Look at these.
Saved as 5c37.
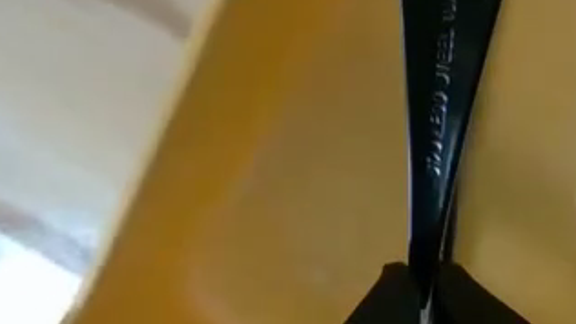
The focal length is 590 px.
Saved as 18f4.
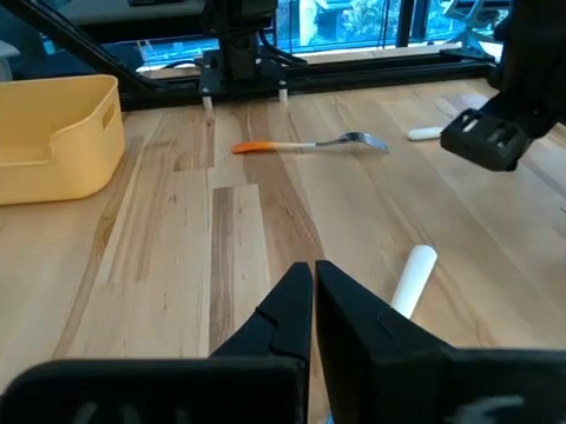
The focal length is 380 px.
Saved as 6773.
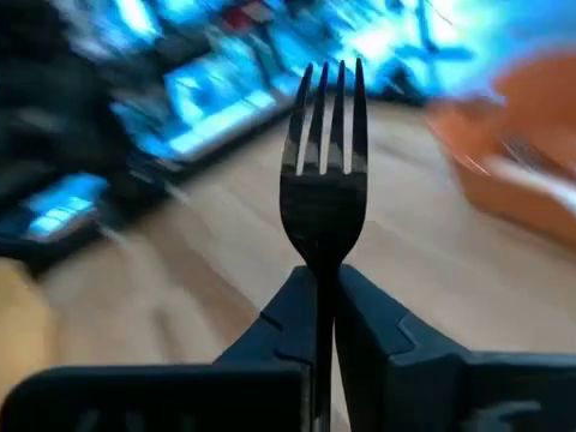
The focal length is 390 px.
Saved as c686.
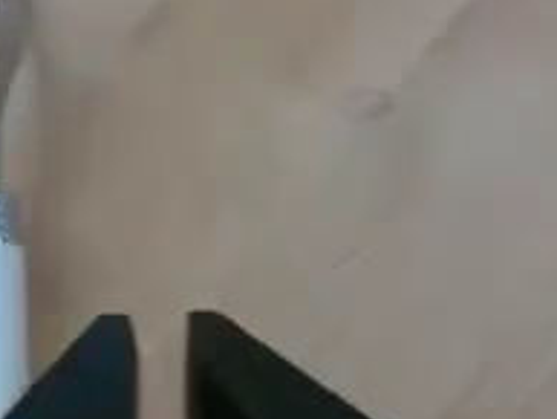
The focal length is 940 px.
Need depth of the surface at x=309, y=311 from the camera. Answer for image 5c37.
185 mm.

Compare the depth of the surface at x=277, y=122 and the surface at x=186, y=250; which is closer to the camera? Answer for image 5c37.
The surface at x=277, y=122.

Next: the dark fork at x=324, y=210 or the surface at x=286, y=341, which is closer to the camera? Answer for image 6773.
The surface at x=286, y=341.

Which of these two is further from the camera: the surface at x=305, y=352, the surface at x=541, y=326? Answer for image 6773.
The surface at x=541, y=326.

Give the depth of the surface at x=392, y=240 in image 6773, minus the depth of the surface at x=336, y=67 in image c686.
150 mm.

